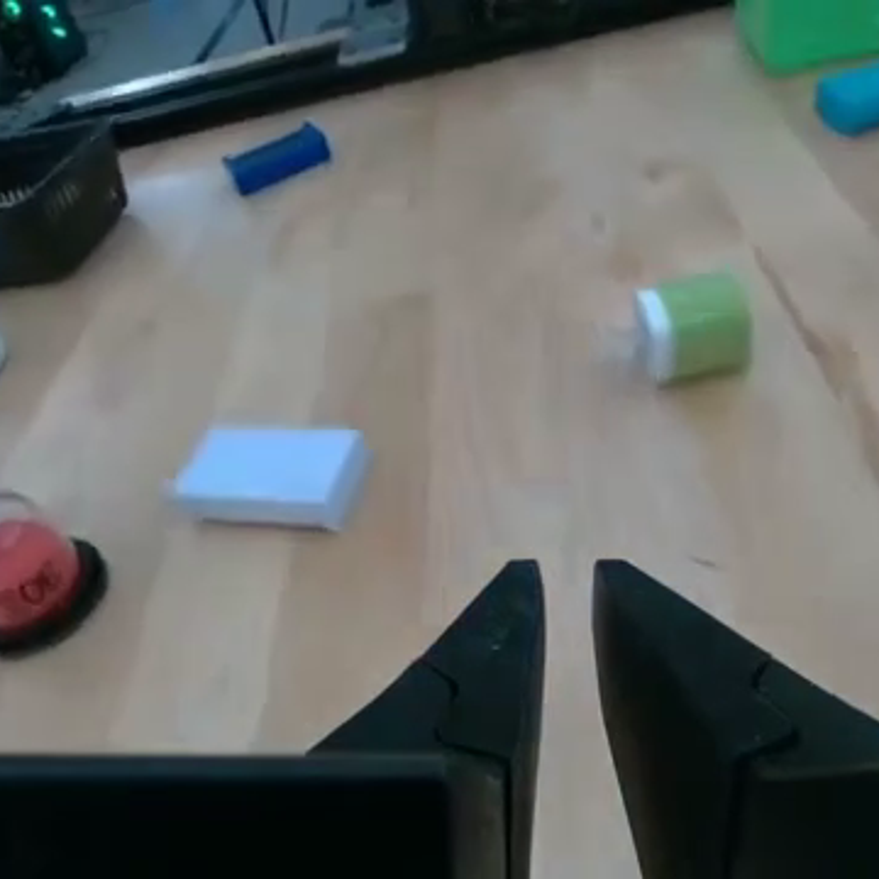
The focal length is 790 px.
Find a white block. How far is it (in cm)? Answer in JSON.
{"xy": [269, 477], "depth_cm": 26.6}
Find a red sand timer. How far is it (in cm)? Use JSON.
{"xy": [10, 575], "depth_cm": 24.3}
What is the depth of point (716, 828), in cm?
6.3
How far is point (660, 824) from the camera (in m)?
0.077
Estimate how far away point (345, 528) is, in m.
0.264
